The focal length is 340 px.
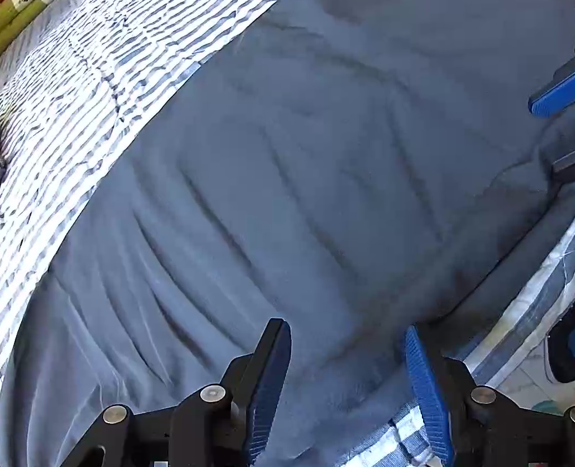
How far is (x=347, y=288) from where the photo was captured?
0.161 meters

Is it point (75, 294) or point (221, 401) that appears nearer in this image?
point (221, 401)

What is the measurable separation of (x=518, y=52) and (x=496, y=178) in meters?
0.109

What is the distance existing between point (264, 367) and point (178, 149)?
0.595ft

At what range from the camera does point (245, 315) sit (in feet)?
0.563

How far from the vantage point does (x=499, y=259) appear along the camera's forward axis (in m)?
0.138

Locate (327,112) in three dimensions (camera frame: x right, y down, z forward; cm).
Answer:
(2.3, -7.5, 20.0)

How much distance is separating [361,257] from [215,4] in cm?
31.0

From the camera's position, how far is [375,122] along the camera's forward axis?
0.616ft

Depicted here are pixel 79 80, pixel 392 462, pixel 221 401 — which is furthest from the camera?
pixel 79 80

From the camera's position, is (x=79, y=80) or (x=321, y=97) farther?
(x=79, y=80)

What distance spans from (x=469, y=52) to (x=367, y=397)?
223 mm

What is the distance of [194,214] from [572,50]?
28.7cm

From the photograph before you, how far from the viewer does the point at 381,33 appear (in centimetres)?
21.3

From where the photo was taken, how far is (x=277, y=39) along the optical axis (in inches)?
9.44

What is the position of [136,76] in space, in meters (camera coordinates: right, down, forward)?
(-0.155, -0.152, 0.286)

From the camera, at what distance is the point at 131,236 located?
0.215 m

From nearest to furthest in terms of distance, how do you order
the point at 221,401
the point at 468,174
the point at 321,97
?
the point at 221,401
the point at 468,174
the point at 321,97

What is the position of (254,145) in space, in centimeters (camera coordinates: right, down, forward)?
(-2.2, -5.4, 20.7)

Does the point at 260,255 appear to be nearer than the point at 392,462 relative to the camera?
No

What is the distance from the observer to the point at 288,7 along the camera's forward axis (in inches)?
9.99

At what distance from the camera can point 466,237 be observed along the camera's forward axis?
0.149 m

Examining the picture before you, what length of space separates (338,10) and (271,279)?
0.220m
